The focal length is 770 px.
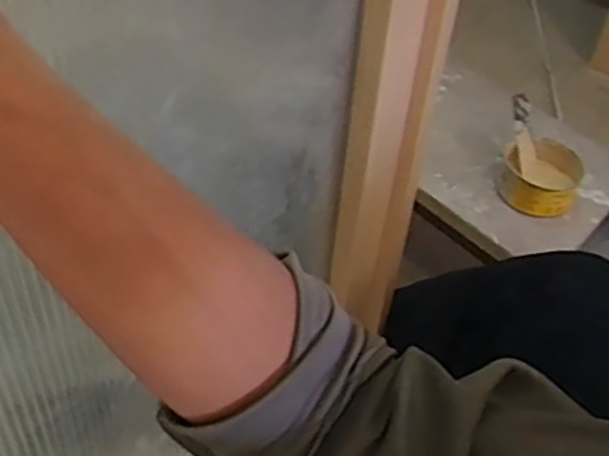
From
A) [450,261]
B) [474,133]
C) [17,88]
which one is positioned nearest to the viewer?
[17,88]

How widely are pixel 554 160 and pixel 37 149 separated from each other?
2.450ft

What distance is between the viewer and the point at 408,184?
0.659 metres

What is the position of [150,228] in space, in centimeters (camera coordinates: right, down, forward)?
(-5.3, 0.0, 26.6)

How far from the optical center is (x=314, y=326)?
12.58 inches

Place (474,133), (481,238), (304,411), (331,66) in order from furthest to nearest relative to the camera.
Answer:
1. (474,133)
2. (481,238)
3. (331,66)
4. (304,411)

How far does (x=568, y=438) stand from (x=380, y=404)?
0.075 meters

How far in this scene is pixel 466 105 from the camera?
94.3cm

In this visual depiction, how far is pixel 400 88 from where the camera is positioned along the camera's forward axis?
0.578m

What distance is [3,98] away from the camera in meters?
0.215

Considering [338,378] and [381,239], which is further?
[381,239]

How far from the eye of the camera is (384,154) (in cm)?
61.3

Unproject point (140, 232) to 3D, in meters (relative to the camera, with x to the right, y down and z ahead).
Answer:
(-0.055, 0.002, 0.264)

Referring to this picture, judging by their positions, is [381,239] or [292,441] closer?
[292,441]

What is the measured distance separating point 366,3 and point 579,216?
0.448 meters

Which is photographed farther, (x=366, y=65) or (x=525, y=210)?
(x=525, y=210)

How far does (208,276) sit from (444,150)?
0.641 m

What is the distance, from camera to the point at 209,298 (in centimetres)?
28.9

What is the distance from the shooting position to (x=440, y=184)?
846 millimetres

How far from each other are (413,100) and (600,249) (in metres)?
0.333

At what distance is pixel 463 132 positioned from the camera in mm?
916

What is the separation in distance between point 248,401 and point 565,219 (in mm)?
601

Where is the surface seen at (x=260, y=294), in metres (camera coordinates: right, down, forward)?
(-0.018, 0.027, 0.309)
